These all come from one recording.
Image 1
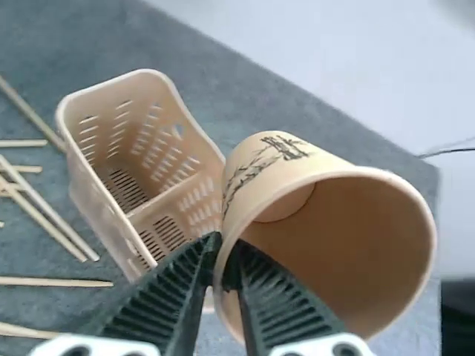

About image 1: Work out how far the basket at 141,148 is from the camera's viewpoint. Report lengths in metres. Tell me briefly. Maybe 0.346 metres.
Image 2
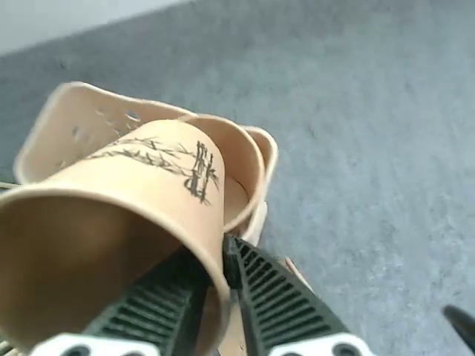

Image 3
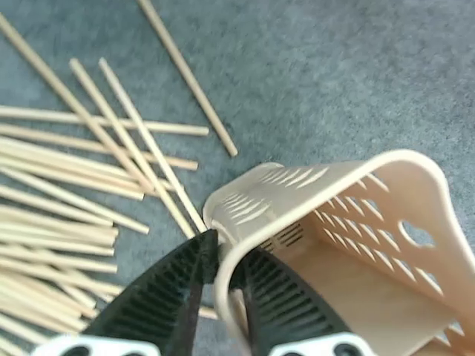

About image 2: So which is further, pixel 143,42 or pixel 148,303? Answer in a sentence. It's pixel 143,42.
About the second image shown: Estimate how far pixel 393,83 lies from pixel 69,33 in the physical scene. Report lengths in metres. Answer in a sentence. It comes to 0.413 metres.
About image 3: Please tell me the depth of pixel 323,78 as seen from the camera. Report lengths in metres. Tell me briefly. Close to 0.280 metres.
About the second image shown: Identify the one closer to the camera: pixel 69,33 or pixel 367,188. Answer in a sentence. It's pixel 367,188.
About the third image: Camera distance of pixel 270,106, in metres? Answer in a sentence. The depth is 0.269 metres.
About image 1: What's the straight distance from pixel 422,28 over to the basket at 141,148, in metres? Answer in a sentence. It comes to 0.376 metres.
